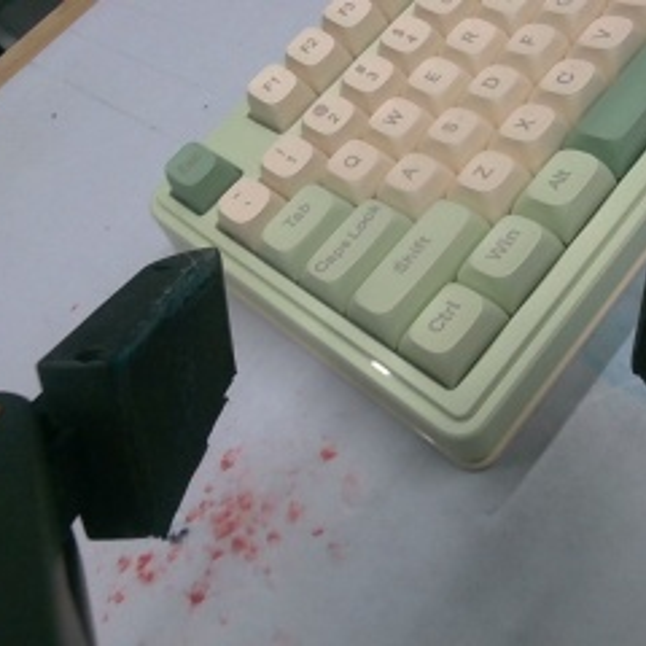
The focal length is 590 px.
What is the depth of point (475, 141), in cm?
16.3
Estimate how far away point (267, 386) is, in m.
0.18
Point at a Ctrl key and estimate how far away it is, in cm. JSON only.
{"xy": [461, 321], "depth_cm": 13.6}
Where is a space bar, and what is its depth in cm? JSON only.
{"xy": [628, 114], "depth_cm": 15.1}
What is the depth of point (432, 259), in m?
0.15
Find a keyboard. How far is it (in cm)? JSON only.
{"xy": [437, 187], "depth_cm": 16.0}
